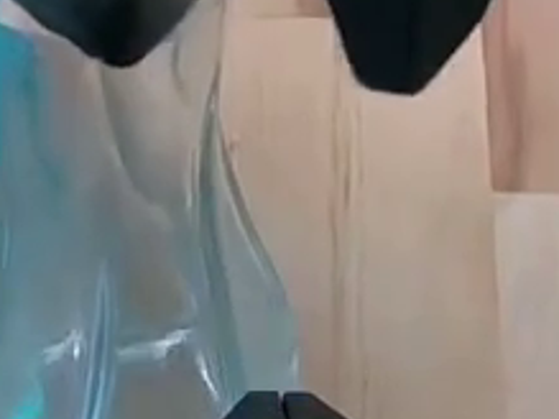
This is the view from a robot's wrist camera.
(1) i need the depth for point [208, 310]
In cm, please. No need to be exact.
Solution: Its depth is about 21 cm.
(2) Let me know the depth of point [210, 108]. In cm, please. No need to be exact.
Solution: Point [210, 108] sits about 25 cm away.
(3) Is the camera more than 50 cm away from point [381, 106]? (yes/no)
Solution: No.
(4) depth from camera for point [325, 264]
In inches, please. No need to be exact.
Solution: About 9 in from the camera.
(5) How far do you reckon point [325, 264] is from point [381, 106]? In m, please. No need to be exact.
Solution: Roughly 0.05 m.
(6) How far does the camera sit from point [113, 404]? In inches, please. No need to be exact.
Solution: About 8 in from the camera.
